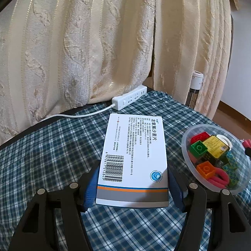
The straight-line distance between the white medicine box @ <133, 142> and the white power strip @ <130, 97> is 350mm.
Looking at point <48, 147> and point <194, 102>, the one further back is point <194, 102>.
The plaid tablecloth @ <36, 164> appears at a camera distance of 242mm.
Seen from the camera, the white power strip @ <130, 97> lies at a depth of 444mm.
The distance from the camera to point <219, 152> is 203mm.
The distance of point <92, 94> from the plaid tablecloth @ <36, 164> is about 308mm.
Between point <175, 197> and the white medicine box @ <133, 142>, the one more in the foreground is point <175, 197>.
The real-world distance between point <219, 152> and point <48, 147> is approximately 447mm.
